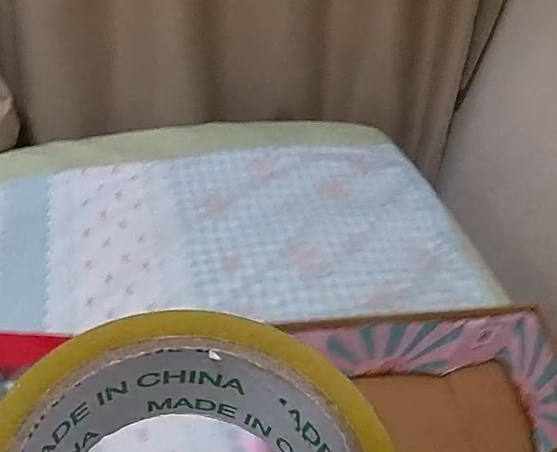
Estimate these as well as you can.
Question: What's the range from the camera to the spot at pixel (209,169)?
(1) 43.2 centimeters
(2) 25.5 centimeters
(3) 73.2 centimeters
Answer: 3

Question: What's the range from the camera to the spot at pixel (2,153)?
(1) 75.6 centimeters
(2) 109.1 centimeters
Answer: 1

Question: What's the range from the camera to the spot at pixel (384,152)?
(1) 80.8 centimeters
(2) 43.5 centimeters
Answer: 1

